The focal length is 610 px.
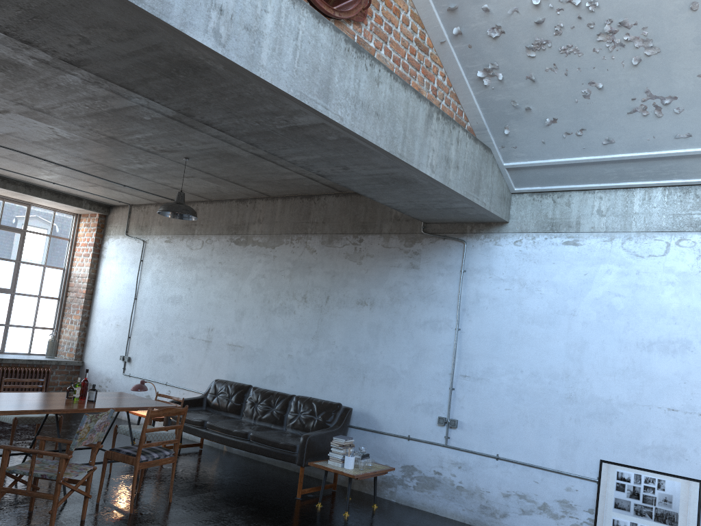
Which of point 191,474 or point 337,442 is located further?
point 191,474

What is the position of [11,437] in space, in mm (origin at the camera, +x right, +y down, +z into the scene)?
(-3811, 1969, 6835)

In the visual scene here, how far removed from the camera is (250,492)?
6992 mm

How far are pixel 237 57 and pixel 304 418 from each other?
17.3ft

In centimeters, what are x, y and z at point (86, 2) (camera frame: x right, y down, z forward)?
(-134, -133, 309)

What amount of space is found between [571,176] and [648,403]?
2.43 m

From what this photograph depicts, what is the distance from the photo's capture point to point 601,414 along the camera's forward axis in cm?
613

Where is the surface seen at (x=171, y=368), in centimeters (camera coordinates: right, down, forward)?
(-298, 175, 1012)

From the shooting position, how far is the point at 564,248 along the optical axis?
663 cm

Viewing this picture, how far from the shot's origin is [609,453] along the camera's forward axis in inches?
237

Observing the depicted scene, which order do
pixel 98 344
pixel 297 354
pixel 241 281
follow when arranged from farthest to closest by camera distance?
pixel 98 344
pixel 241 281
pixel 297 354

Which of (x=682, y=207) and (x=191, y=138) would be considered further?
(x=191, y=138)

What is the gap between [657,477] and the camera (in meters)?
5.74

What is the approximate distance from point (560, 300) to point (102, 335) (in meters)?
8.54

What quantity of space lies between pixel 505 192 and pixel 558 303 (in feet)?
4.54

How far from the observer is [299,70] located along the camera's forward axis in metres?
4.06

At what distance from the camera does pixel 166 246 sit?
10742 millimetres

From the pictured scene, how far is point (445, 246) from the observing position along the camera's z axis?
7492 millimetres

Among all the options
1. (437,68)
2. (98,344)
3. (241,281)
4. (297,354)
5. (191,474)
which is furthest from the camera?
(98,344)

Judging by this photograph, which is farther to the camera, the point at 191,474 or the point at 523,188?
the point at 191,474

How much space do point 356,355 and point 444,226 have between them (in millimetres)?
2051

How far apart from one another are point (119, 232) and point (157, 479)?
5960 millimetres

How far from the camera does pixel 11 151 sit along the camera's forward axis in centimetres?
849
